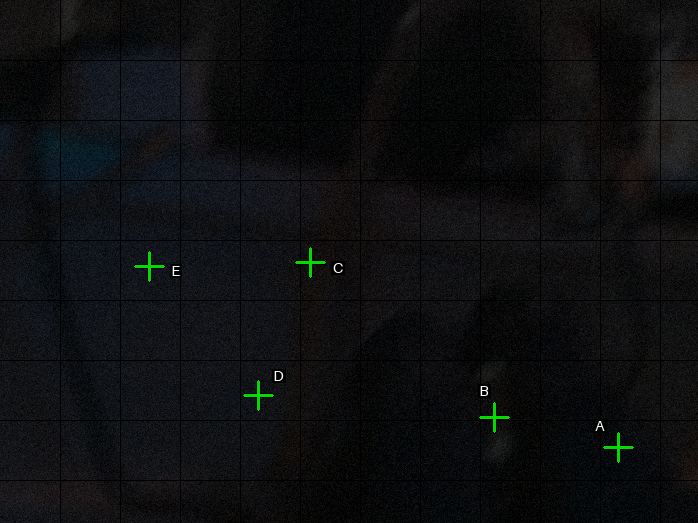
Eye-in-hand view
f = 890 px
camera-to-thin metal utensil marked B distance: 7.6 cm
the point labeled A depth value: 6.7 cm
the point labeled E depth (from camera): 48.9 cm
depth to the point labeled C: 53.4 cm
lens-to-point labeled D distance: 52.6 cm
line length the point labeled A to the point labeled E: 44.2 cm
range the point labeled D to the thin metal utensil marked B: 46.1 cm
